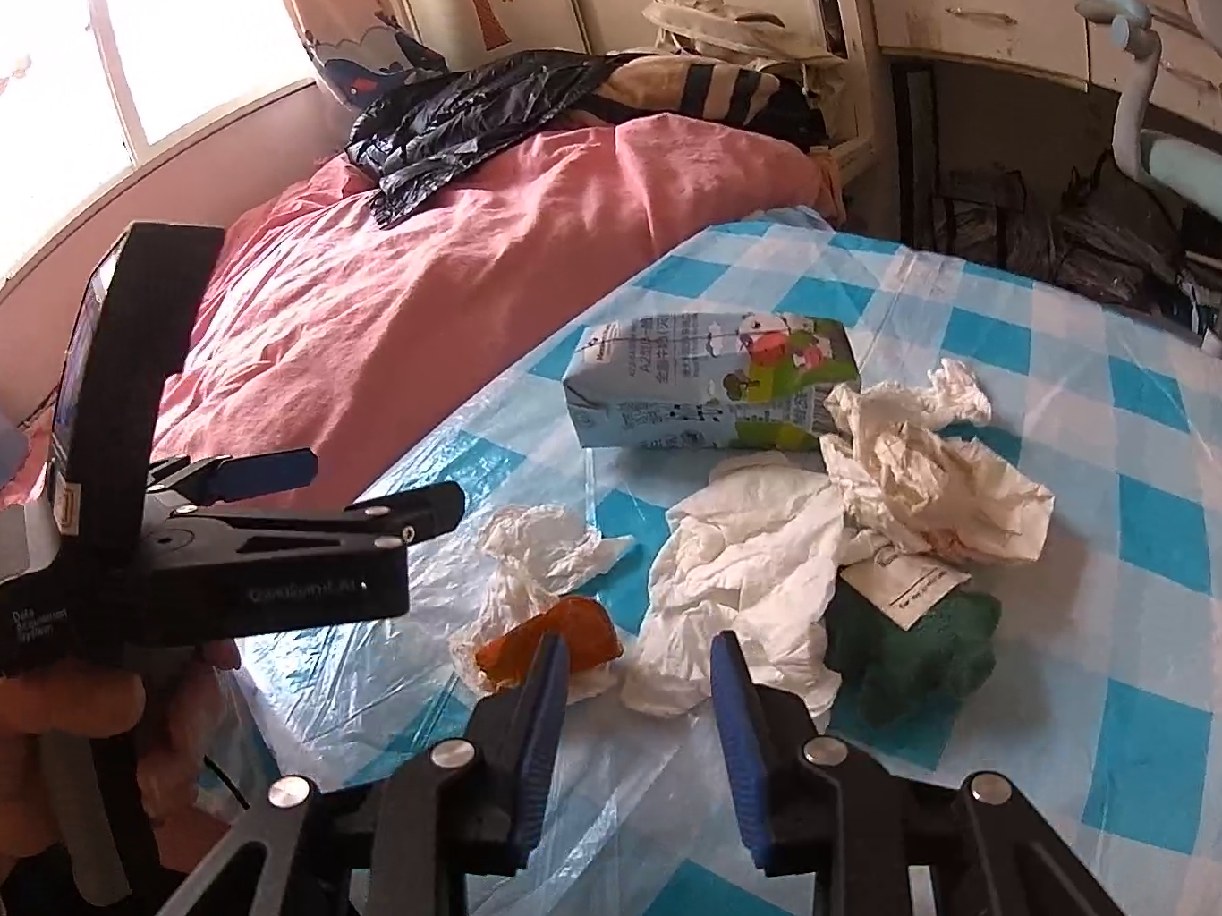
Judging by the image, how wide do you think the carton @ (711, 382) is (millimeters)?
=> 60 mm
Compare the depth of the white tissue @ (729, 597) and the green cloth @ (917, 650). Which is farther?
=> That would be the white tissue.
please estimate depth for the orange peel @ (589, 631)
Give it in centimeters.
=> Maybe 16.8 cm.
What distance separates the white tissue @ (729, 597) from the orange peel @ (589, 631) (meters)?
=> Estimated: 0.045 m.
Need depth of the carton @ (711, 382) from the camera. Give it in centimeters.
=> 22.0 cm.
